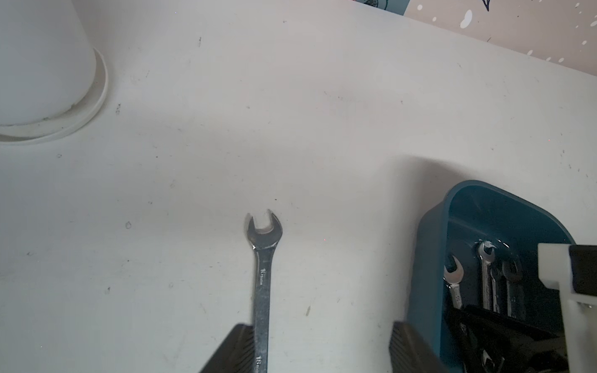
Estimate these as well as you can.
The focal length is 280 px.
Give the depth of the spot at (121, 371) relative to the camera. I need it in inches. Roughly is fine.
~9 inches.
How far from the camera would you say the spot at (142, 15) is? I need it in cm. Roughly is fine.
~34 centimetres.
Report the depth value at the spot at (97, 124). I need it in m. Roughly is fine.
~0.28 metres.
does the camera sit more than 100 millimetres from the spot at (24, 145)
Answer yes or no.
Yes.
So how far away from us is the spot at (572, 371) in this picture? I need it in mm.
~175 millimetres.
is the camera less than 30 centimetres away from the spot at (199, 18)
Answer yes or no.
No.
